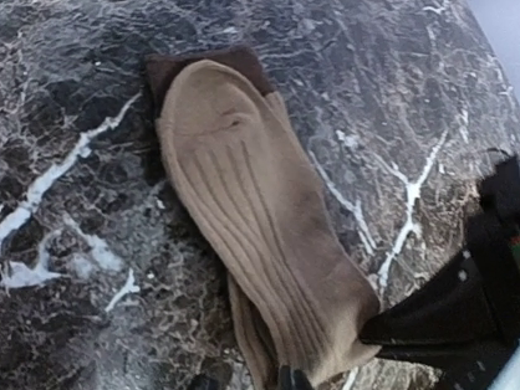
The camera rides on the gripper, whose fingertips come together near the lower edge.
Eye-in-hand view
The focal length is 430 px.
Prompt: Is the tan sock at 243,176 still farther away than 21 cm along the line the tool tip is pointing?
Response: Nope

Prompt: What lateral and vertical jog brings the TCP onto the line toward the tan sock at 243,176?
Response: Left 0.1 cm, up 0.4 cm

